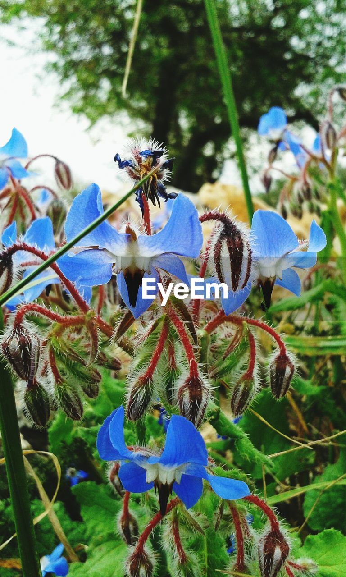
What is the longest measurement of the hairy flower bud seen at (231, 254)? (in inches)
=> 0.5 in
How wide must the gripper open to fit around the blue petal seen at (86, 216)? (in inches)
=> 0.3 in
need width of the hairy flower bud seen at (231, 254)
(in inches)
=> 0.3 in
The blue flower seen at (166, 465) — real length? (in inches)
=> 1.0 in
